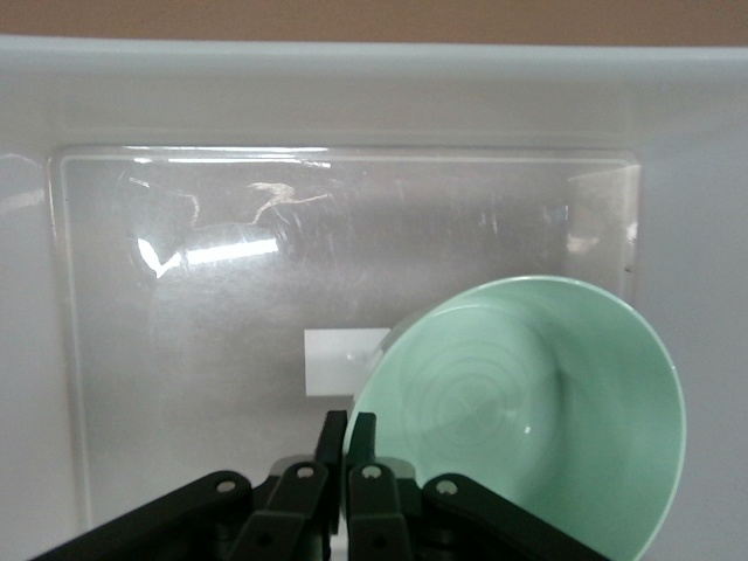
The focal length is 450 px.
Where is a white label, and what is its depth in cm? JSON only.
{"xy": [338, 360], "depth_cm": 23.8}
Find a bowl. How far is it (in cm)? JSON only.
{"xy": [538, 409], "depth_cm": 20.3}
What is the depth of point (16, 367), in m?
0.202
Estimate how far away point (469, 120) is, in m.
0.188
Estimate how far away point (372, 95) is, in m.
0.157
